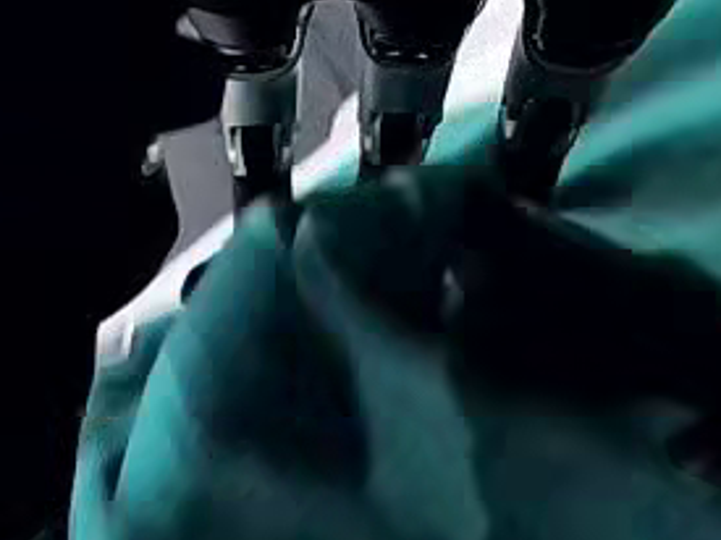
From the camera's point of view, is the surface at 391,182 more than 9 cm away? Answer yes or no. yes
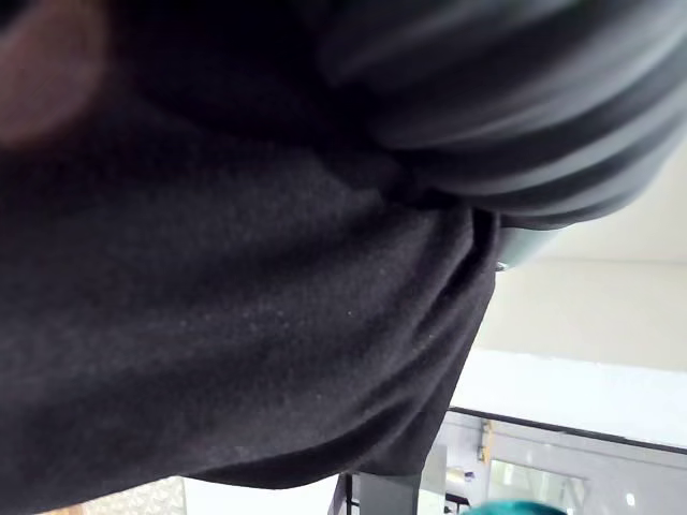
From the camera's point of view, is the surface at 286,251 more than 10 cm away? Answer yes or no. no
